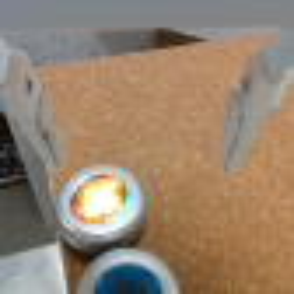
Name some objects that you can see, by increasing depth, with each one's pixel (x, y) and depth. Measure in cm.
1. silver round push light: [120, 271]; 23.5 cm
2. silver round push light: [99, 208]; 26.5 cm
3. black keyboard: [12, 166]; 176.6 cm

